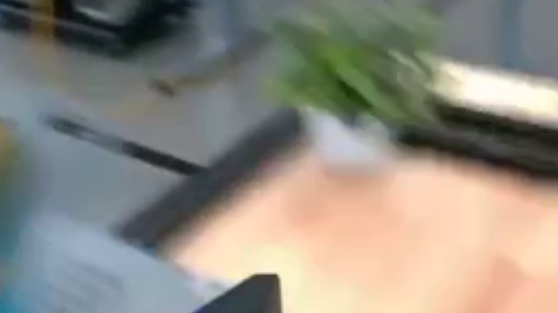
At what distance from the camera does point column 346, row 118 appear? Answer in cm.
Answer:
57.7 cm.
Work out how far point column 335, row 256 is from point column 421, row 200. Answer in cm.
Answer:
10.0 cm.
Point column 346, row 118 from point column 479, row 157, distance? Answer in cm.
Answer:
14.5 cm.
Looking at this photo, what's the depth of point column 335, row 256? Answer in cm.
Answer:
54.6 cm.
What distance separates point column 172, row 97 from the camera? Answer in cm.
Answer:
268.5 cm.
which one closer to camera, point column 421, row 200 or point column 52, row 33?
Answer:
Point column 421, row 200.
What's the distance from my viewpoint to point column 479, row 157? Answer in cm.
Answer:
63.2 cm.
